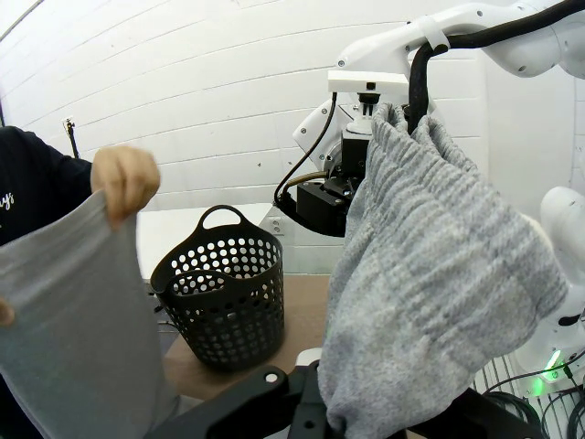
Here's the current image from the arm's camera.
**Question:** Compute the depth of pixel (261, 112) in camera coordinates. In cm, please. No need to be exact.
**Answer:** 167 cm

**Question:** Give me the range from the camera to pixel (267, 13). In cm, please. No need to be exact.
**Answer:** 147 cm

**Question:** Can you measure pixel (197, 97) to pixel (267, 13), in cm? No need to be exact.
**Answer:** 60 cm

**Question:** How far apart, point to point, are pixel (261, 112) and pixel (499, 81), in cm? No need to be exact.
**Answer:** 123 cm

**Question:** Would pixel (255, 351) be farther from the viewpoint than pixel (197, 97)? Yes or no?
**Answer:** no

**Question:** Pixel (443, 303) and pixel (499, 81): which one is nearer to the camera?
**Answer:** pixel (443, 303)

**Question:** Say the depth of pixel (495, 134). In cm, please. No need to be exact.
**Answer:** 138 cm

